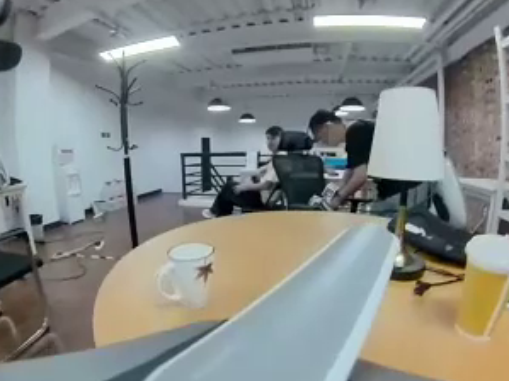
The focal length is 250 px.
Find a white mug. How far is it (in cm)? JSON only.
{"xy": [183, 279], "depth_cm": 36.7}
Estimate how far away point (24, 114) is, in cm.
240.9
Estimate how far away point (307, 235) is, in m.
0.741
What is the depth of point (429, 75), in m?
3.333
